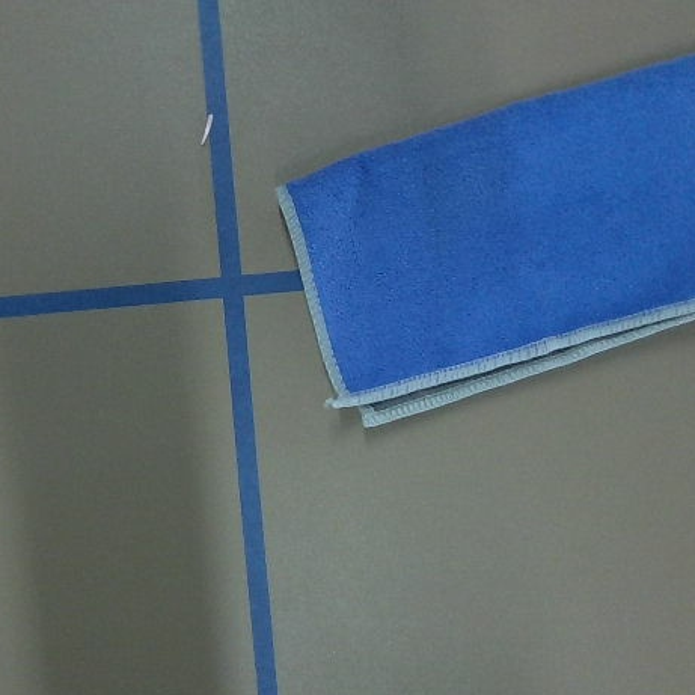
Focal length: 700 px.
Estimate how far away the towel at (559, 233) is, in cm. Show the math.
True size ~ 12.1 cm
Edge pixels: (517, 102), (598, 352)
Size in pixels = sqrt((598 - 517)**2 + (352 - 102)**2) = 263 px
Distance from the camera = focal length * true size / size in pixels = 700 * 12.1 / 263 = 32.2 cm
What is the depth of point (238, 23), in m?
0.330
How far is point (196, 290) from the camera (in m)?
0.336
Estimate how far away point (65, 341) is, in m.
0.339
